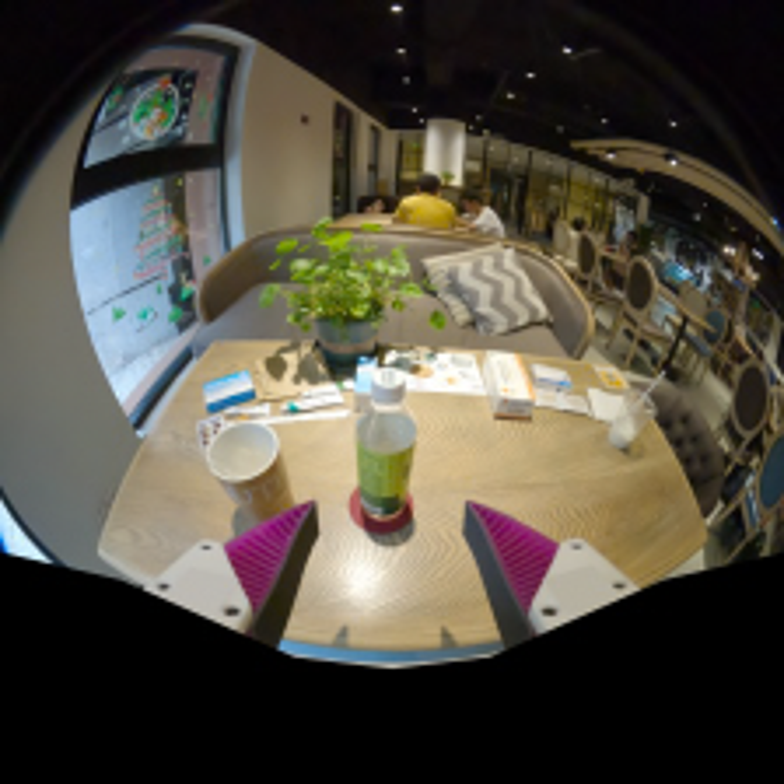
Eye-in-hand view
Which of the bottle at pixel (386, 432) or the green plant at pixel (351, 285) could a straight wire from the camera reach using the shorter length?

the bottle

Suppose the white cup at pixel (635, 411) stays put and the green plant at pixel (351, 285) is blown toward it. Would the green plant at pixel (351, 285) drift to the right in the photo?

yes

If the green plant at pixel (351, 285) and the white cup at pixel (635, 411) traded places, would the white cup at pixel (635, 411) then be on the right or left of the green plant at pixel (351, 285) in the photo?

left

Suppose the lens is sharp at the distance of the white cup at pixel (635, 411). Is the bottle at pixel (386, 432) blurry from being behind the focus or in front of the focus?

in front of the focus

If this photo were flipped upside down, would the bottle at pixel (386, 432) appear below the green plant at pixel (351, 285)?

no

